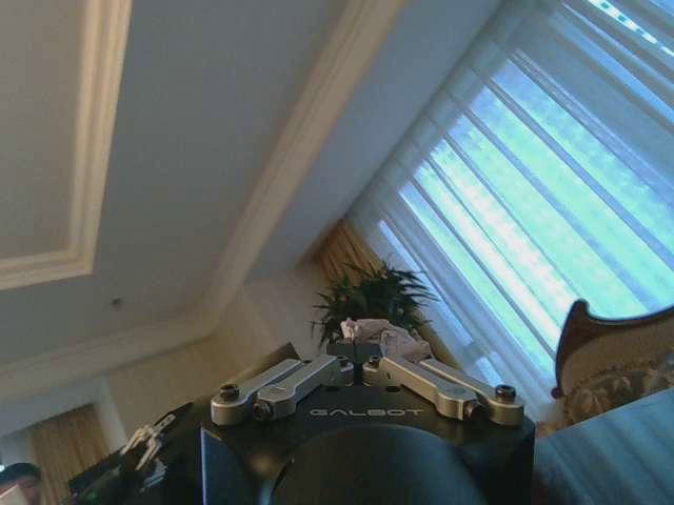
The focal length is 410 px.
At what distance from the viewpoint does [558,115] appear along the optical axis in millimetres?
2130

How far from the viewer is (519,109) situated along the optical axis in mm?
2261

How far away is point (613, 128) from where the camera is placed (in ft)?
6.46

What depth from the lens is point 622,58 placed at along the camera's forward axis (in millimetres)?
1905

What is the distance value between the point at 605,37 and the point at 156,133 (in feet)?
7.04

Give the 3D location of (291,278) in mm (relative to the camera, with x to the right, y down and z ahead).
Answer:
(-317, 193, 3262)

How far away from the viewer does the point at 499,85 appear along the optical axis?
2315 mm

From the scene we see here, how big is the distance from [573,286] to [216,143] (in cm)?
203.4

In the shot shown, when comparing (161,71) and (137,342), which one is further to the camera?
(137,342)

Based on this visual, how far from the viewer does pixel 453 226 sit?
2.68 m

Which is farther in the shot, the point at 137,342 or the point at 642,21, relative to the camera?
the point at 137,342

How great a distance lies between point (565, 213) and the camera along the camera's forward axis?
2.19 meters

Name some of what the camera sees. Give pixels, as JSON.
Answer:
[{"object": "crumpled white tissue", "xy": [378, 335]}]

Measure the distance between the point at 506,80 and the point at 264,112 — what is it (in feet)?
4.43

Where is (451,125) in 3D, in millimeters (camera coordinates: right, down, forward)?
(747, -800, 2563)

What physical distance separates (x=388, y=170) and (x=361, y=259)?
675 mm

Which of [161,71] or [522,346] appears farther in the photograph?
[522,346]

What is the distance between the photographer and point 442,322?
2.88 metres
